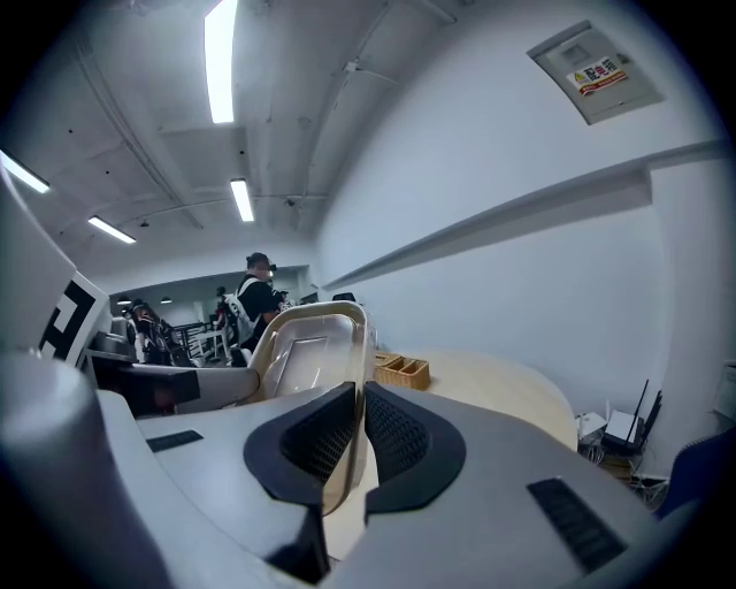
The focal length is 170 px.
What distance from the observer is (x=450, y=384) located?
1.859 ft

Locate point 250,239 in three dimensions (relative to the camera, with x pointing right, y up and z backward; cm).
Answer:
(-246.1, 117.2, -316.4)

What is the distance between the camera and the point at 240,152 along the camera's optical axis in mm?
1610

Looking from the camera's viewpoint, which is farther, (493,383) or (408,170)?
(408,170)

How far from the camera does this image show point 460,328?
46.68 inches

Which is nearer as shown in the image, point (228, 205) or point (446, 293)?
point (446, 293)

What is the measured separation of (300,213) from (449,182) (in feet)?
9.592

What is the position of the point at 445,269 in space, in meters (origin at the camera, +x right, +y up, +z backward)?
(0.591, 0.192, -1.229)

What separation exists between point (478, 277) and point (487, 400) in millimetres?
819

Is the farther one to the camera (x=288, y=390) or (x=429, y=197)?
(x=429, y=197)

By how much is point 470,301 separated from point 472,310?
2.23 inches

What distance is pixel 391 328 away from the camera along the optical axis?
6.418ft

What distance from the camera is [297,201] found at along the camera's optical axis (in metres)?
2.680

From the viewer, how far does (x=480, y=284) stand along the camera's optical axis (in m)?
1.009

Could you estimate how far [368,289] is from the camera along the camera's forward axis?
2254mm

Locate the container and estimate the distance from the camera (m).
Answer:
(303, 352), 0.150 m

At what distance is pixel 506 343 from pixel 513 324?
5.17 inches

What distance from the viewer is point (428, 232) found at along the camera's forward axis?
115.3 centimetres
